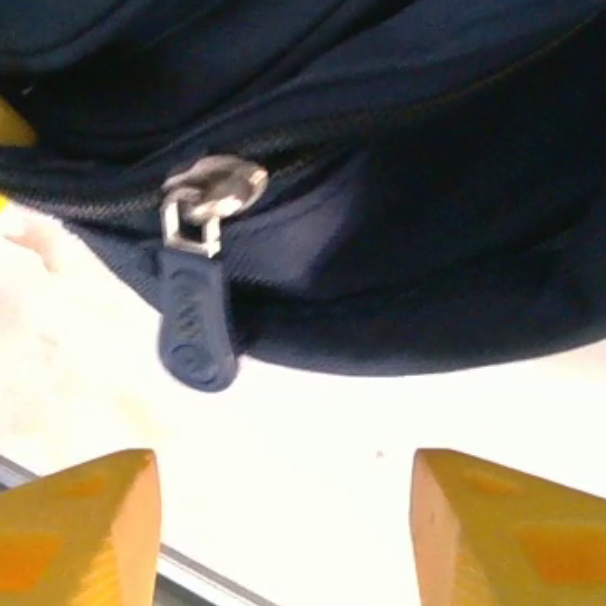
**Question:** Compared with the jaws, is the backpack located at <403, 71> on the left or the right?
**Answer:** Right

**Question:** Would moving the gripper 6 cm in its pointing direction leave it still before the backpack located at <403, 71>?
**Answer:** No

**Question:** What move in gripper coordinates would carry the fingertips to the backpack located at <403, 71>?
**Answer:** 1.9 cm to the right, then 4.3 cm up, then 4.4 cm forward

